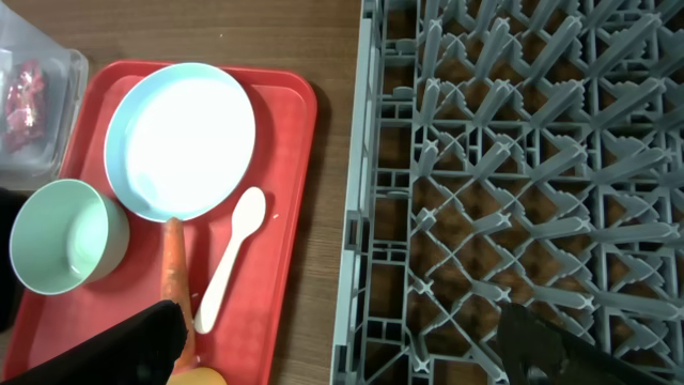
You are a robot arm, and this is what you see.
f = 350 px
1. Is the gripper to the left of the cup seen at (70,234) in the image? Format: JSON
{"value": false}
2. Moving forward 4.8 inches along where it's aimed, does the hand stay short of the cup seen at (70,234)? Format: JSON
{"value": true}
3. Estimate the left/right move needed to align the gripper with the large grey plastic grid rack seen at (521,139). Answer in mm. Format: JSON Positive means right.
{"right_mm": 173}
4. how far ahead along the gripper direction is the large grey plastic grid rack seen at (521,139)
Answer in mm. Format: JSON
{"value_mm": 250}
